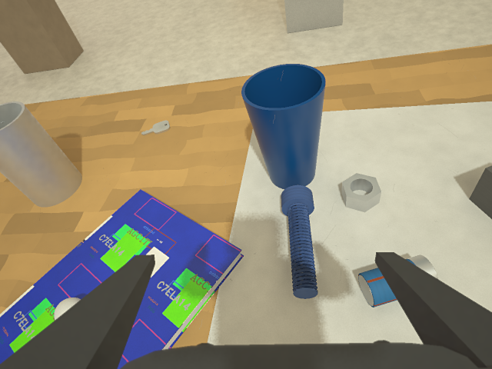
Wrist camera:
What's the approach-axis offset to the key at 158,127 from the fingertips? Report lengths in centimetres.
Roughly 35.3 cm ahead of the tips.
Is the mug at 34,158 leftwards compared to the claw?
Yes
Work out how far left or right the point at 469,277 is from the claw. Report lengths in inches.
6.6 in to the right.
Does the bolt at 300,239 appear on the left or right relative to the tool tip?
Confirmed: right.
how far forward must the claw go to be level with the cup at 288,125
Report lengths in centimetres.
15.4 cm more.
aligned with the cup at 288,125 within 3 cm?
No
